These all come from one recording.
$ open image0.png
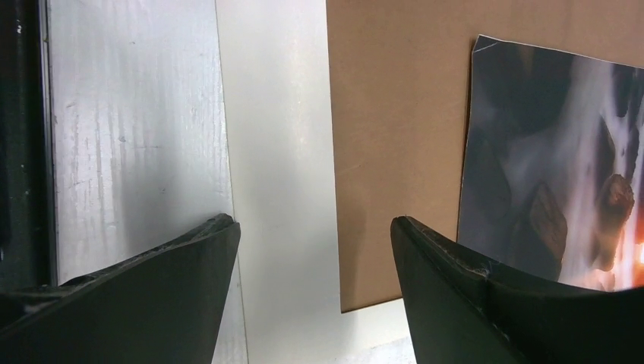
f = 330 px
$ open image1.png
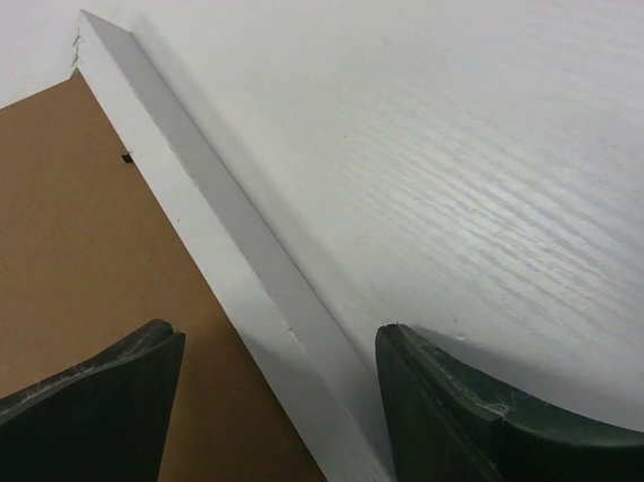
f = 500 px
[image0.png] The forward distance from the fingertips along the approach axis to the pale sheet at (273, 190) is 1.7 cm.
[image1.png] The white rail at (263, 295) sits 1.2 cm from the gripper's fingertips.
